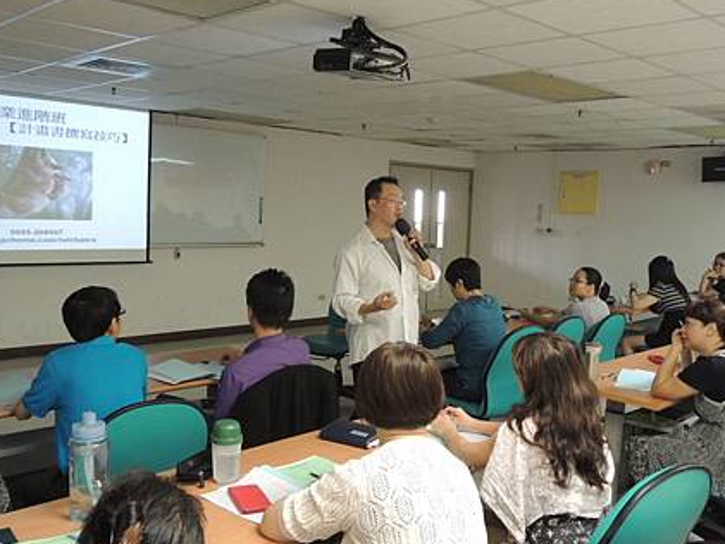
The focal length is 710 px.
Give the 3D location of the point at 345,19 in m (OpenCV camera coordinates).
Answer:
(-0.09, -1.27, 3.57)

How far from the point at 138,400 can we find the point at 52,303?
16.0 ft

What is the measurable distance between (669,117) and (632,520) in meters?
5.70

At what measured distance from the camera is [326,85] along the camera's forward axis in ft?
17.9

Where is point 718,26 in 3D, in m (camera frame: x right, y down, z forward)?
(1.72, -1.18, 3.41)

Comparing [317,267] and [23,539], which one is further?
[317,267]

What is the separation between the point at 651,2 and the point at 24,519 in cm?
306

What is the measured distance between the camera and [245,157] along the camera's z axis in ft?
27.4

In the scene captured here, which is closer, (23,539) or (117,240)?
(23,539)

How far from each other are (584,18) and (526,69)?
124cm

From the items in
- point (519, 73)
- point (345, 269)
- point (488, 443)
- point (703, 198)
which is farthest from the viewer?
point (703, 198)

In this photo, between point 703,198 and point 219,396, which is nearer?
point 219,396

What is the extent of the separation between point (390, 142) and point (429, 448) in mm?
8555

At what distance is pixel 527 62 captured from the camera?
4.38 m

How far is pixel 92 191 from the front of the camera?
7018 mm

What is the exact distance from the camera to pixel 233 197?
27.3 feet

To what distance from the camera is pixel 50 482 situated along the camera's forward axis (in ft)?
9.15

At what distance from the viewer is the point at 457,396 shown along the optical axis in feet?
14.2

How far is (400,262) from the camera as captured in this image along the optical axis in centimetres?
377

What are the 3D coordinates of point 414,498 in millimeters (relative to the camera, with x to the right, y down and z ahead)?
(110, 481, 1491)

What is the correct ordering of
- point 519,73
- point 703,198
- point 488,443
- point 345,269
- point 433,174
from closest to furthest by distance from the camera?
point 488,443, point 345,269, point 519,73, point 703,198, point 433,174

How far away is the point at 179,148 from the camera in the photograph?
7803 millimetres

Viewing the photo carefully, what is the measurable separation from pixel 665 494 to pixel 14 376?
2.88 meters
